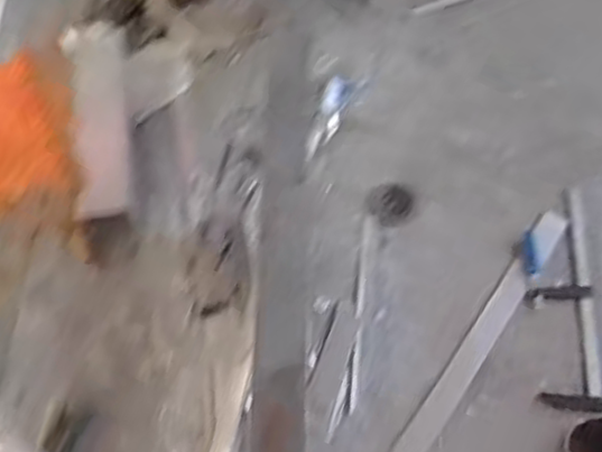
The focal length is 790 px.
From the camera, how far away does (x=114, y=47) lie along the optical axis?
184.3 cm

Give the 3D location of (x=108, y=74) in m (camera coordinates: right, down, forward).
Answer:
(-0.448, -0.352, 1.869)

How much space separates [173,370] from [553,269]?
0.77 meters

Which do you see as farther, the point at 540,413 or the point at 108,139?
the point at 108,139

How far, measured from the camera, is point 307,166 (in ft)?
5.78

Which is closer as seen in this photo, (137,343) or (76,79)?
(137,343)

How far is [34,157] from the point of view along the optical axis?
4.456 feet

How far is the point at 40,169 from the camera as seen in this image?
1.37 meters

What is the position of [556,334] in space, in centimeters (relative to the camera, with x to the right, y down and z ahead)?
(49.0, 20.9, 150.5)

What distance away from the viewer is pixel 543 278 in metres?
1.55

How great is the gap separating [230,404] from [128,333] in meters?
0.27

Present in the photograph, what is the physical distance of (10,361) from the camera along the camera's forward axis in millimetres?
1528

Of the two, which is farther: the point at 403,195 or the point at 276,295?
the point at 403,195

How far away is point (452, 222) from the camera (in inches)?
64.57

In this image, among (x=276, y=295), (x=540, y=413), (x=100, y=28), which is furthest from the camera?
(x=100, y=28)

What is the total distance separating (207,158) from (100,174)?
311 mm

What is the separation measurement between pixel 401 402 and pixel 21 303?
75.1 cm

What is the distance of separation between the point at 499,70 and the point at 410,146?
374 millimetres

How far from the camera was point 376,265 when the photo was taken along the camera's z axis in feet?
5.22

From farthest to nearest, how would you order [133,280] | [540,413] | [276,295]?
1. [133,280]
2. [540,413]
3. [276,295]

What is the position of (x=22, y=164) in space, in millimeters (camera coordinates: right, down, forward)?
(-466, -104, 1358)

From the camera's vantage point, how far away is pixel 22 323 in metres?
1.55

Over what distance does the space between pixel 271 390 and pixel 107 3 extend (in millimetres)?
1177
